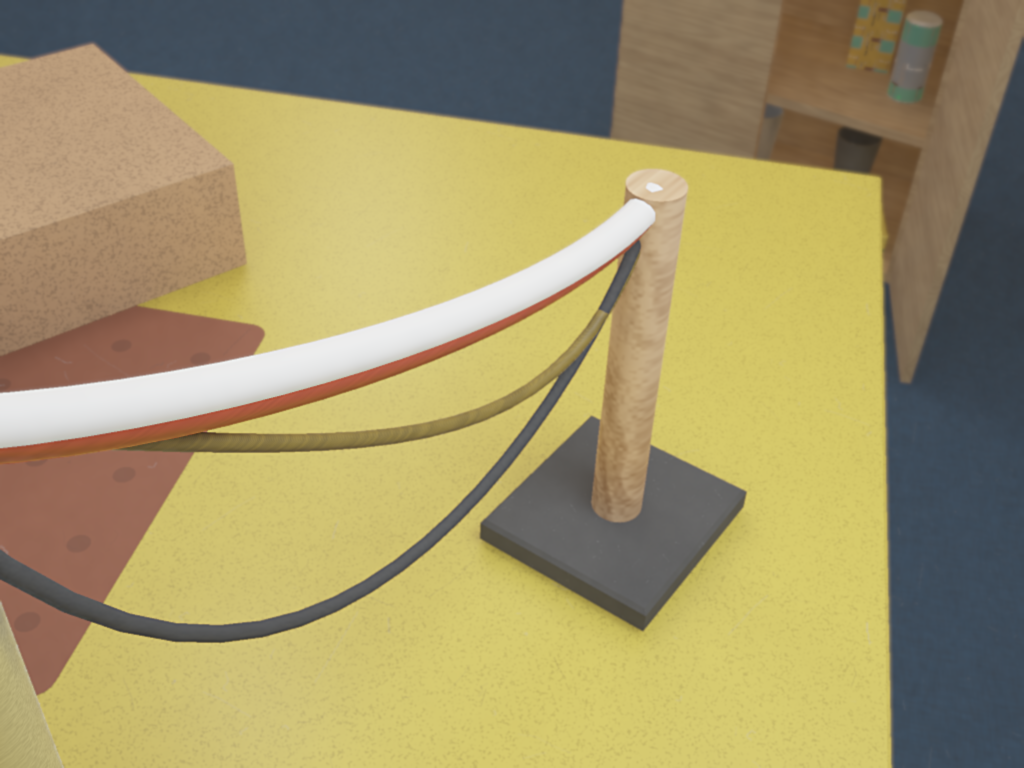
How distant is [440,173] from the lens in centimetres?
82.8

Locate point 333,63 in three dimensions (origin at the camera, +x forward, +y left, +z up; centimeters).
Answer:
(252.3, 37.6, 67.6)

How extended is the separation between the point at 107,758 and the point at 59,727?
27 millimetres

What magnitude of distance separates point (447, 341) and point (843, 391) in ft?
1.193

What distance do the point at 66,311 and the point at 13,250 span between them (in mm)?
52

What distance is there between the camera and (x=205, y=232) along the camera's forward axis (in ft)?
2.311

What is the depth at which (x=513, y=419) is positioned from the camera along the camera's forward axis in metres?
0.637

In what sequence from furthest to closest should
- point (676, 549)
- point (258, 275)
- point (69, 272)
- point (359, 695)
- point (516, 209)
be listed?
point (516, 209)
point (258, 275)
point (69, 272)
point (676, 549)
point (359, 695)

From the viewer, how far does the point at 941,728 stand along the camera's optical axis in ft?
4.331

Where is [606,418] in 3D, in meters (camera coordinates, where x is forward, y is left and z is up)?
(0.527, -0.042, -0.015)

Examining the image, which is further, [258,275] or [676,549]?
[258,275]

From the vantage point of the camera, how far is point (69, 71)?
2.531 ft

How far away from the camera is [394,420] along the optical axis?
63.3cm

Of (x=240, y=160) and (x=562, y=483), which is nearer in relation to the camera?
(x=562, y=483)

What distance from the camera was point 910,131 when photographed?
182.0 centimetres

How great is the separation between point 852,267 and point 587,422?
245 mm

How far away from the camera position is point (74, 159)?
68.8 cm

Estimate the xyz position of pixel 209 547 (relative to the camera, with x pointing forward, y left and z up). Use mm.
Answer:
(561, 142, -77)

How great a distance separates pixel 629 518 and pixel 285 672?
0.171 metres

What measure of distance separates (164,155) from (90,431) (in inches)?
18.84

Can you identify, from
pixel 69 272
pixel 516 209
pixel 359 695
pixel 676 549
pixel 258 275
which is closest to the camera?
pixel 359 695

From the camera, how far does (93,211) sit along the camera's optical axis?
0.650 metres

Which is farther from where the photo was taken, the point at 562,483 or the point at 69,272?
the point at 69,272
